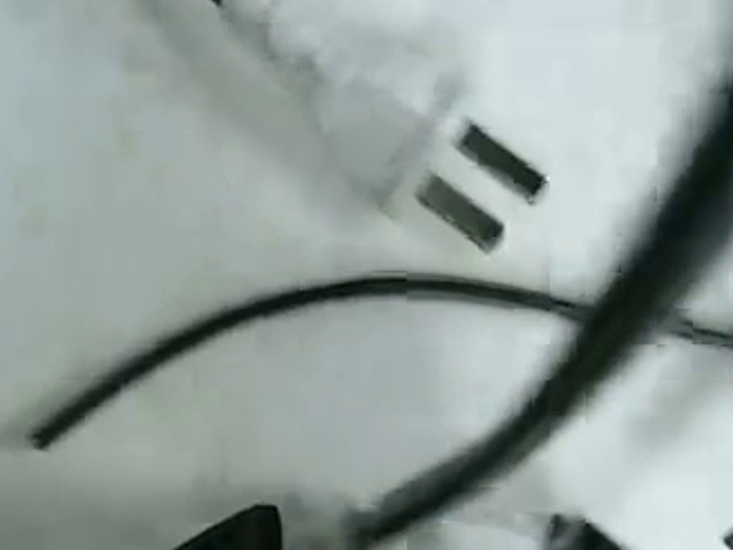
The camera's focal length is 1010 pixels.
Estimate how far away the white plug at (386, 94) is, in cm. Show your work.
Real span: about 2.5 cm
Edges: (327, 142), (437, 55)
Span in the image = sqrt((437 - 327)^2 + (142 - 55)^2) = 140 px
Depth = focal length * real span / span in the image = 1010 * 2.5 / 140 = 18.0 cm
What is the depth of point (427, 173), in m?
0.171
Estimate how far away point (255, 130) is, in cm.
17.1
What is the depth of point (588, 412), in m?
0.168
